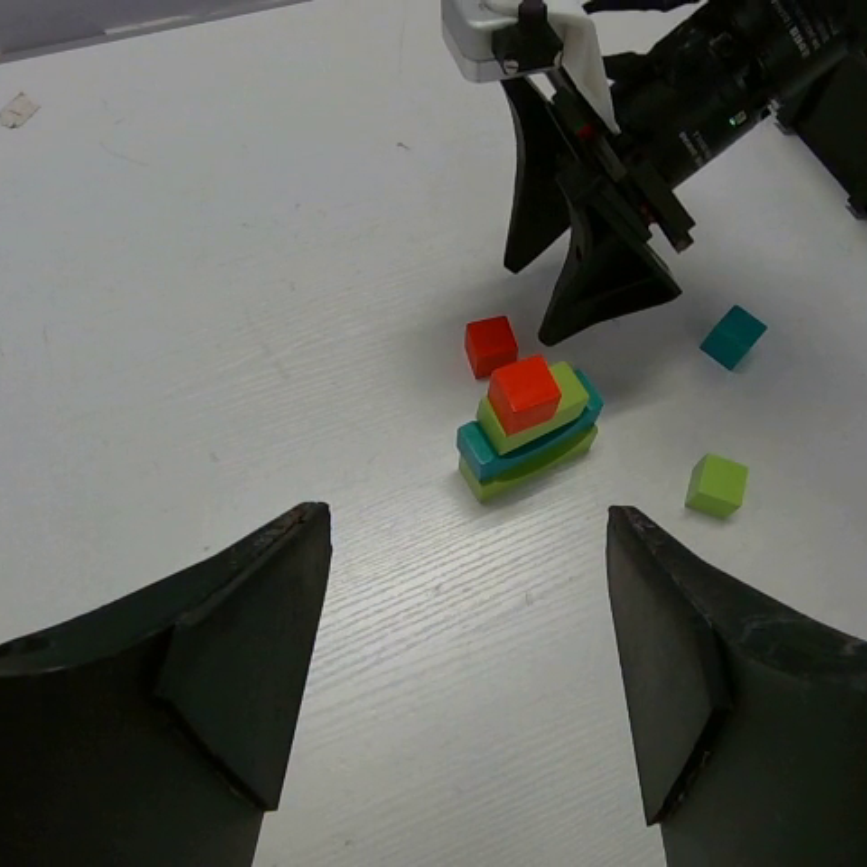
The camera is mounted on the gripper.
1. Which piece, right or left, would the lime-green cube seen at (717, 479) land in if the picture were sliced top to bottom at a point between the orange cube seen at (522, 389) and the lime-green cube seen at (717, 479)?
right
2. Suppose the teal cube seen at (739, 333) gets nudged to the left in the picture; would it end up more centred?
yes
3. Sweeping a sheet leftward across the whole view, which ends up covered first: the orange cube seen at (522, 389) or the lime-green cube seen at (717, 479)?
the lime-green cube
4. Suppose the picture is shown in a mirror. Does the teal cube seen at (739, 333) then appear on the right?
no
